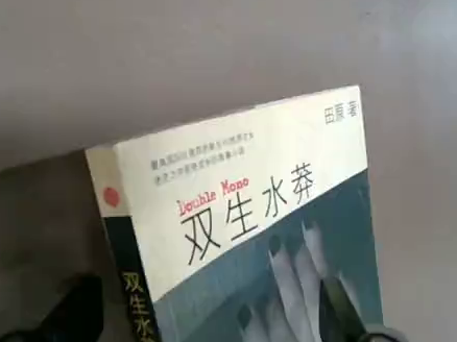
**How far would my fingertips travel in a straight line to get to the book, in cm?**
Approximately 2.9 cm.

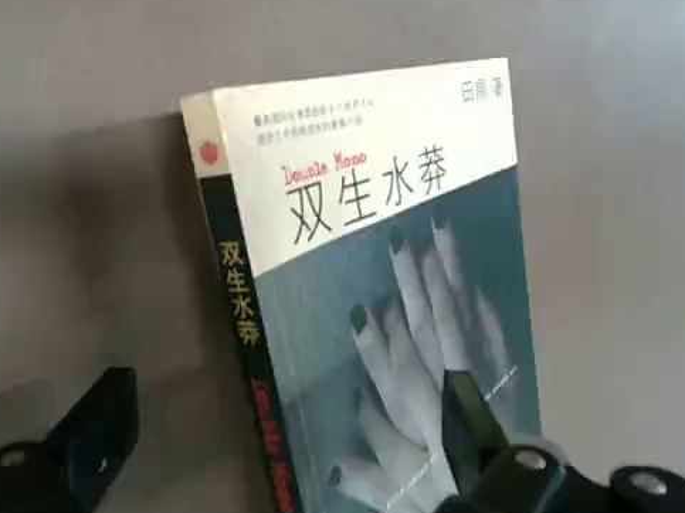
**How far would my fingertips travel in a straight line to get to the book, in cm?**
Approximately 6.3 cm.

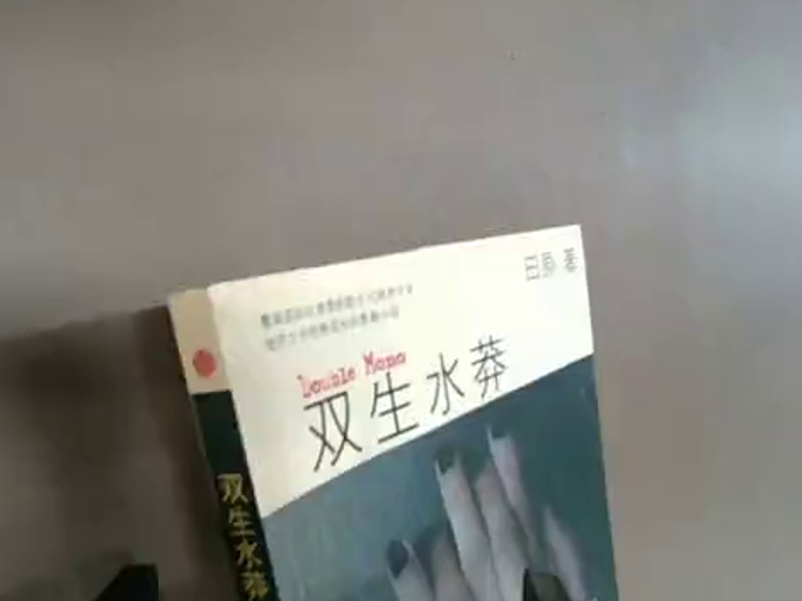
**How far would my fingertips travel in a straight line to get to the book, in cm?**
Approximately 4.4 cm.

